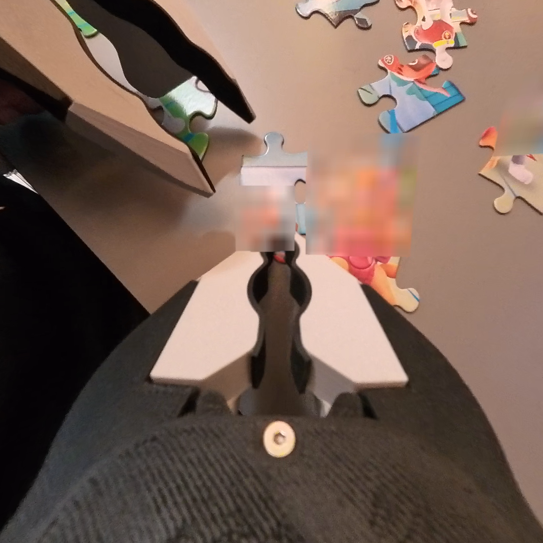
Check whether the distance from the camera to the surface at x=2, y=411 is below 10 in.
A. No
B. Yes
B. Yes
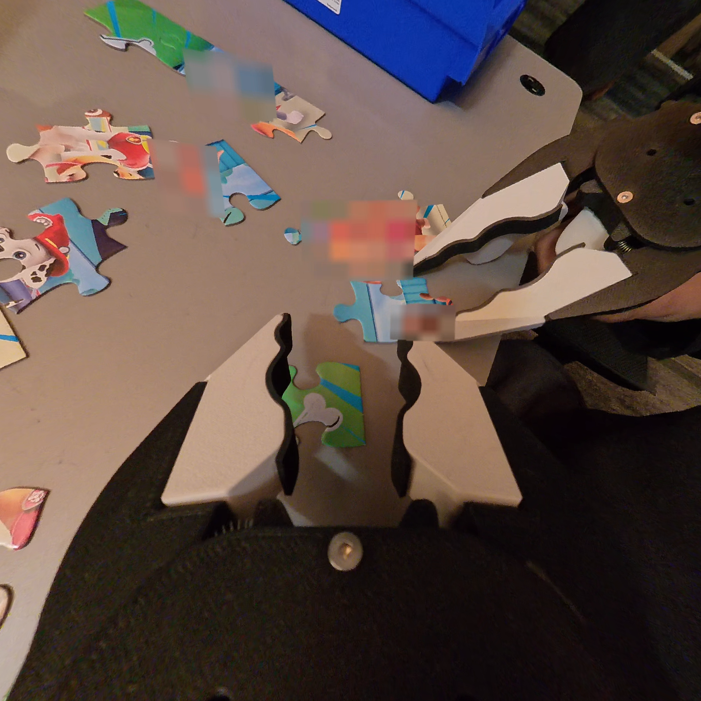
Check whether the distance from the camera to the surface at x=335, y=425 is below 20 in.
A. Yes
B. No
A. Yes
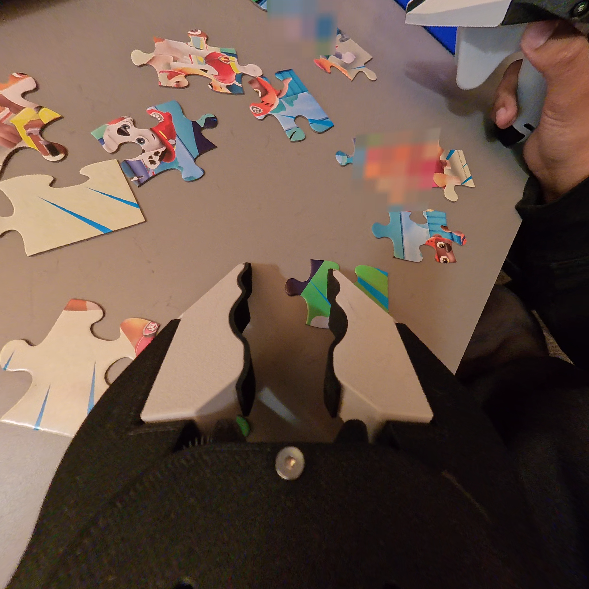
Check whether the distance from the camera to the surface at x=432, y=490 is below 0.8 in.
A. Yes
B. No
B. No
